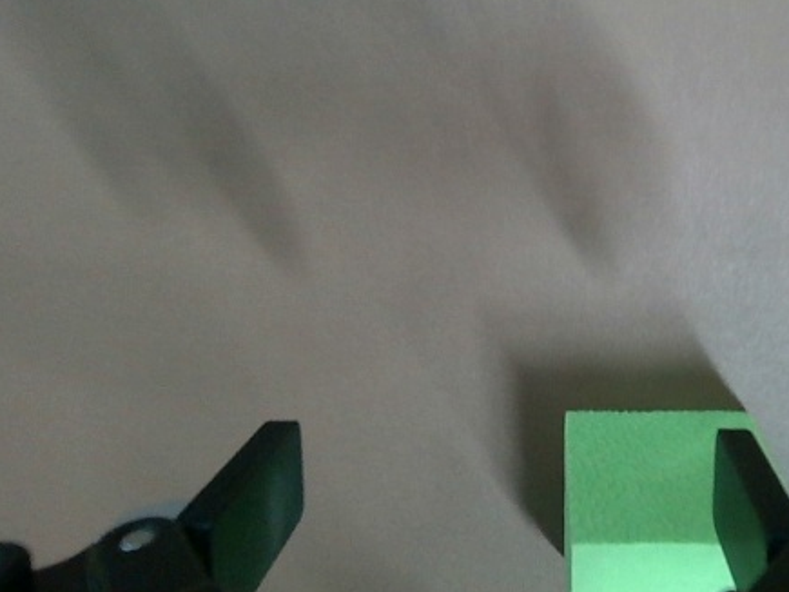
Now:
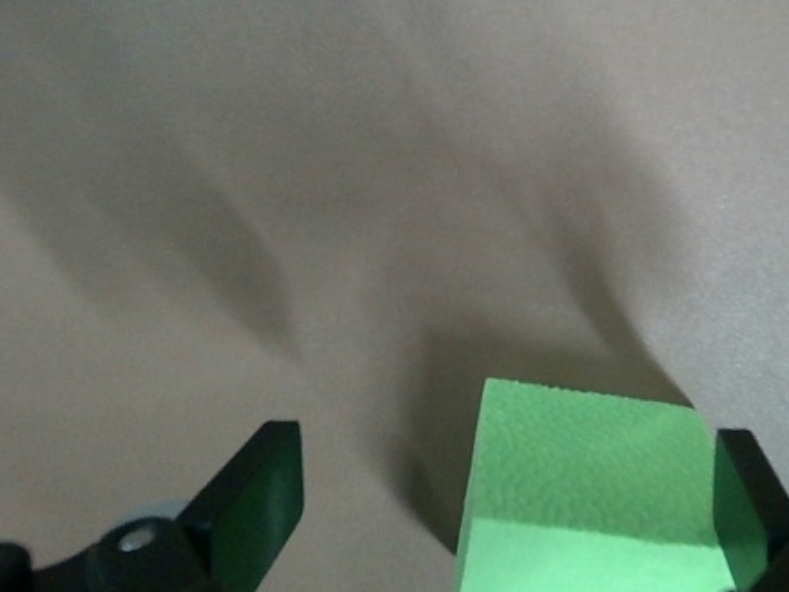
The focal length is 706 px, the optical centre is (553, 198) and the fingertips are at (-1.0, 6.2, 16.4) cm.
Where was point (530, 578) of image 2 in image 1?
[624, 583]
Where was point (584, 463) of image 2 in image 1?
[656, 481]
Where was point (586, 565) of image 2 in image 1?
[668, 568]
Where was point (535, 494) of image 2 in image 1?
[619, 516]
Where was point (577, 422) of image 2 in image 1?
[646, 442]
